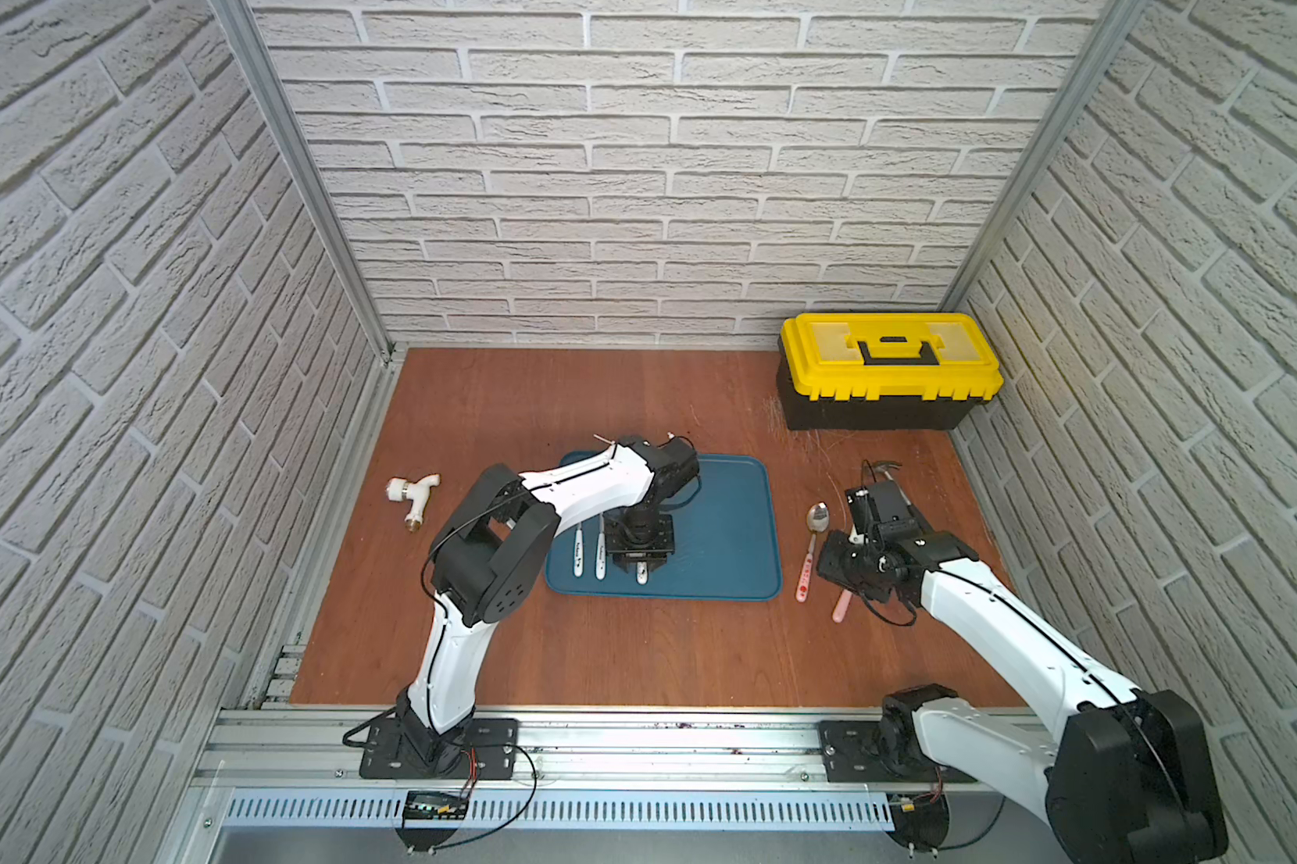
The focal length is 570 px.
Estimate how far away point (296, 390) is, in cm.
94.6
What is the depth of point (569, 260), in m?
1.101
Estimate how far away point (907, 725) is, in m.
0.655
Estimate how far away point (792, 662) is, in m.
0.835
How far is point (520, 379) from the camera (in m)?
1.180
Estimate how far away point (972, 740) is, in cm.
56.9
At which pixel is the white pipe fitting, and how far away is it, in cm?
(398, 488), 97.3 cm
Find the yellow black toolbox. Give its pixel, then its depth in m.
(840, 370), 0.972 m
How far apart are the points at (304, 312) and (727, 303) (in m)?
0.795
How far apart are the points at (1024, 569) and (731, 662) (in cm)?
54.4
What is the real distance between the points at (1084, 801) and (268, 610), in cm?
101.9
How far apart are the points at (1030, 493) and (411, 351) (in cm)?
121.2
